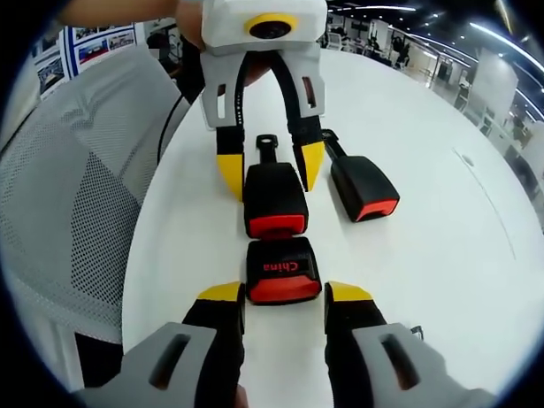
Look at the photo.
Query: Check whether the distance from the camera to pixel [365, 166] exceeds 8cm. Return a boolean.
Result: True
